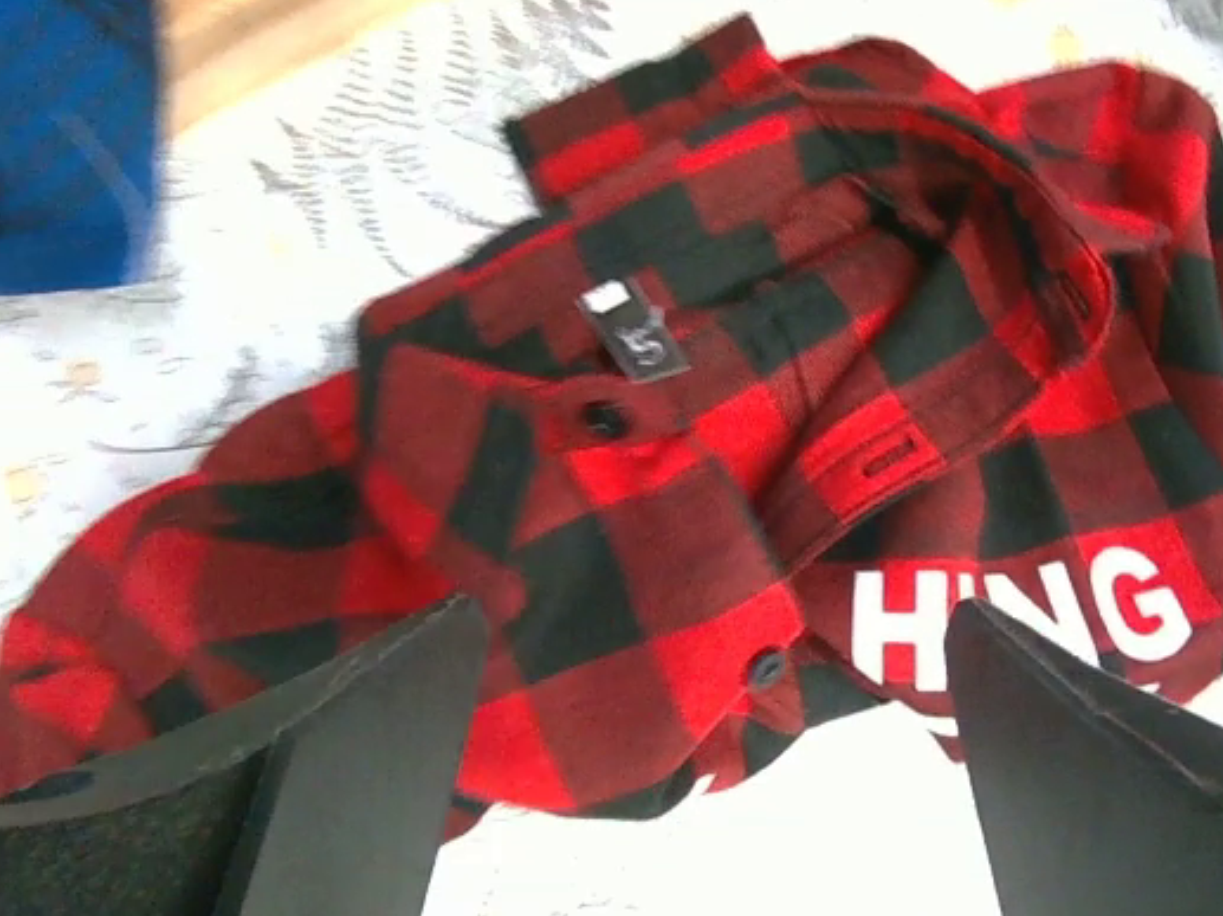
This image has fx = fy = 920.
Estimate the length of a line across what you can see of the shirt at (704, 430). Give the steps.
True size ≈ 26.2 cm
Edge pixels: (649, 62), (756, 769)
Size in the image = √((756 - 649)² + (769 - 62)²) = 715 px
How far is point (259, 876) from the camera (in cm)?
7.6
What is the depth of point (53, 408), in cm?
31.4
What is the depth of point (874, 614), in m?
0.27
